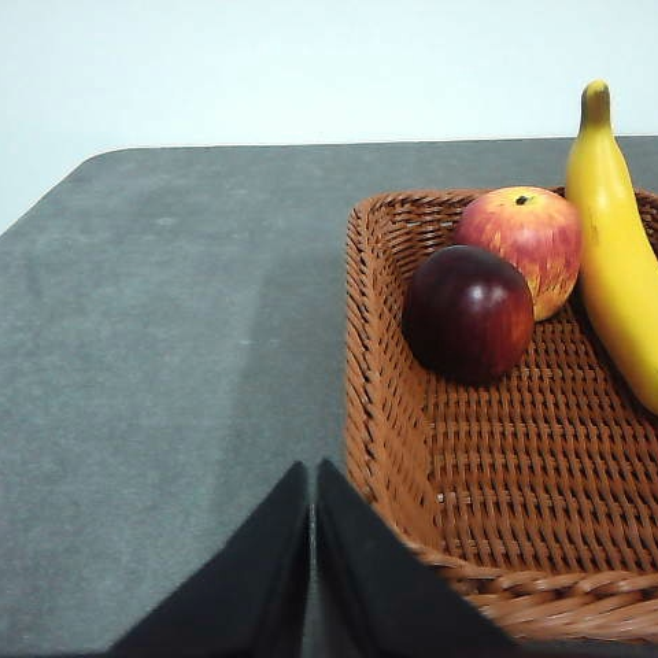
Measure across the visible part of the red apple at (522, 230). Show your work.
Real span ≈ 7.0 cm
Edges: (485, 193), (575, 285)
Span in pixels = √((575 − 485)² + (285 − 193)²) = 129 px
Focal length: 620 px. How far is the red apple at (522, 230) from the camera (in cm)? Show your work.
Depth = focal length × real span ÷ span in pixels = 620 × 7.0 ÷ 129 = 33.6 cm
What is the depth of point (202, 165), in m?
0.668
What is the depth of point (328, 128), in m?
0.686
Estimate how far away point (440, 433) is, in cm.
28.4
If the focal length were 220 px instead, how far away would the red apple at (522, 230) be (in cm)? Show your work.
Depth = focal length × real span ÷ span in pixels = 220 × 7.0 ÷ 129 = 11.9 cm
